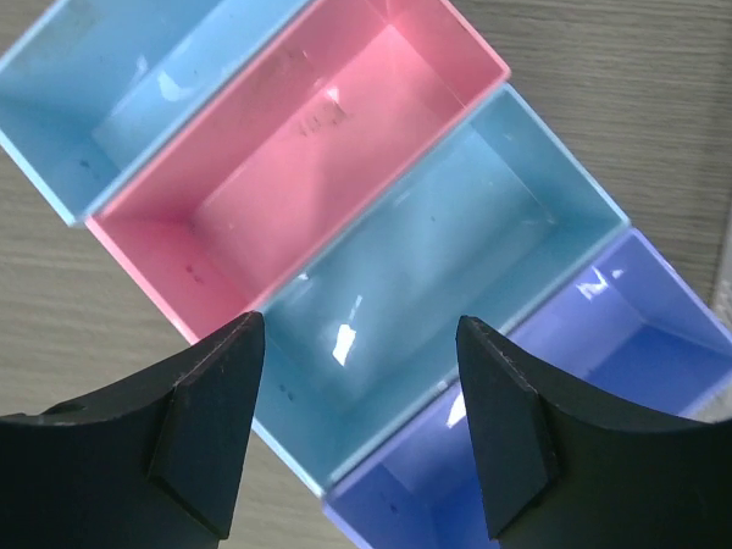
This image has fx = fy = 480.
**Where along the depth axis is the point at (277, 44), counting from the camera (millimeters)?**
194 millimetres

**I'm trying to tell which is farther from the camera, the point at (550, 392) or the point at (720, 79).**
the point at (720, 79)

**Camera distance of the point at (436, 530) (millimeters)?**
253 millimetres

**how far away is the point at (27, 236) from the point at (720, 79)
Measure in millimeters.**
393 millimetres

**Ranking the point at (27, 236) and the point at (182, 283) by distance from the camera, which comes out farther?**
the point at (27, 236)

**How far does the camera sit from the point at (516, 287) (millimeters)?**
223 millimetres

